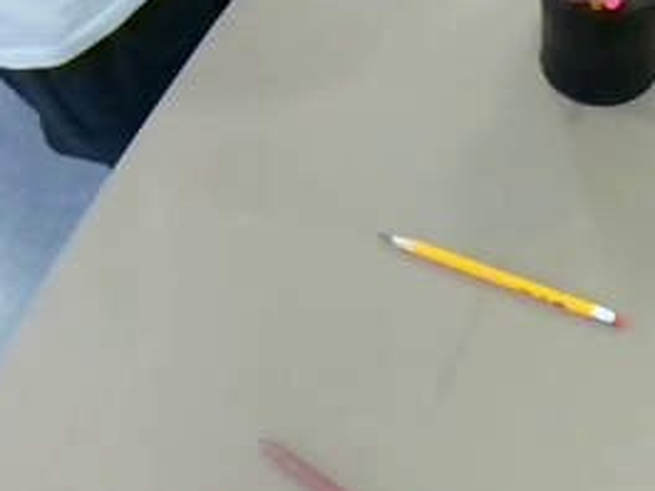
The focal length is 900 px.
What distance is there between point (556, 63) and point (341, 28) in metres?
0.170

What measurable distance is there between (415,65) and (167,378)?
271mm

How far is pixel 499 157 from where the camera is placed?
57.5cm

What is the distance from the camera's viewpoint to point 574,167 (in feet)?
1.835

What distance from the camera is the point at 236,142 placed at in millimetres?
628

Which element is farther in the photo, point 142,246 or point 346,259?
point 142,246

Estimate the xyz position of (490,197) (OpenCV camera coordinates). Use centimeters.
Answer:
(10.3, -3.1, 56.5)

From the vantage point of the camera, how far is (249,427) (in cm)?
54.0

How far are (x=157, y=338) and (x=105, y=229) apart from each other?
9.7 centimetres

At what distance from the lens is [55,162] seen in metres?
1.902

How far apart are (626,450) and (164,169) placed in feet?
1.197

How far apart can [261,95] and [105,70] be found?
31.7 centimetres

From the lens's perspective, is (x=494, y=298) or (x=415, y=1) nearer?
(x=494, y=298)

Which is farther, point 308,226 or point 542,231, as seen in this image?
point 308,226

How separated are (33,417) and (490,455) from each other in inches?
11.94

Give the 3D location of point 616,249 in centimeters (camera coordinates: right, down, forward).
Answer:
(17.6, 0.1, 53.0)

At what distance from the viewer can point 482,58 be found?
24.03 inches

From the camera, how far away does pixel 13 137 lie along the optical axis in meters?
1.967

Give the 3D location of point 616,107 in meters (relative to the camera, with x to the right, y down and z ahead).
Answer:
(0.189, -0.093, 0.570)

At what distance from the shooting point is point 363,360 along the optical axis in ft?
1.772

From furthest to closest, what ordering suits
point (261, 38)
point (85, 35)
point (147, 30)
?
point (147, 30)
point (85, 35)
point (261, 38)

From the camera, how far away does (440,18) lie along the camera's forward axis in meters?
0.632

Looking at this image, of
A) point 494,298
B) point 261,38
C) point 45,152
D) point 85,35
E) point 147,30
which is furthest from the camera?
point 45,152
